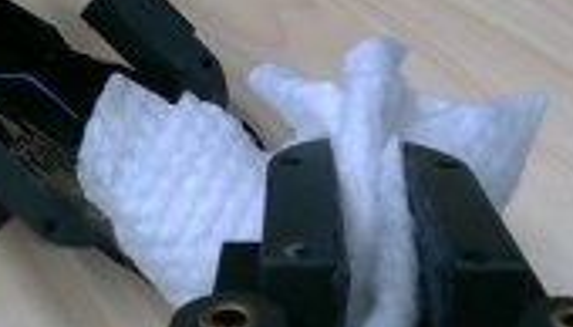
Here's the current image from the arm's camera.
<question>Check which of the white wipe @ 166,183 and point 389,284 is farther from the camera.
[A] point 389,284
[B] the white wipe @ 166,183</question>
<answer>[B]</answer>
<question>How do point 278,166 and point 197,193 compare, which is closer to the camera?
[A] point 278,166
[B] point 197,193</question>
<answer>[A]</answer>
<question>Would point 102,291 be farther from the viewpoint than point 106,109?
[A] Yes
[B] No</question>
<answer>[A]</answer>
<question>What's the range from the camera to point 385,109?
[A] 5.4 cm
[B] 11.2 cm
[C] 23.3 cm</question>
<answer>[B]</answer>
